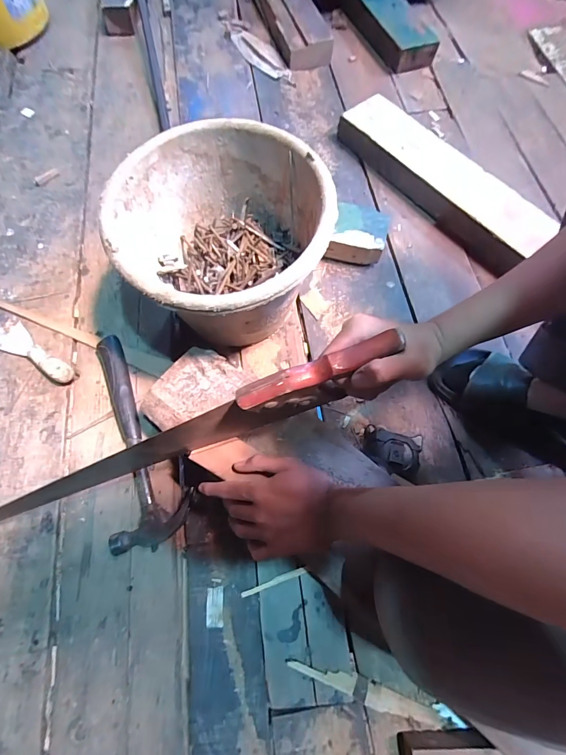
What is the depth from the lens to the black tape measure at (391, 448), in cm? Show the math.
Edge pixels: (361, 444), (420, 457)
Real size parallel to the image plane ≈ 8.7 cm
Size in pixels = √((420 − 361)² + (457 − 444)²) = 60 px
Focal length ≈ 350 px
Depth = focal length × real size ÷ size in pixels = 350 × 8.7 ÷ 60 = 50.7 cm
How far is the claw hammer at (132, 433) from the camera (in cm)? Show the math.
Edge pixels: (112, 334), (126, 552)
Real size parallel to the image plane ≈ 32.5 cm
Size in pixels = √((126 − 112)² + (552 − 334)²) = 218 px
Depth = focal length × real size ÷ size in pixels = 350 × 32.5 ÷ 218 = 52.2 cm
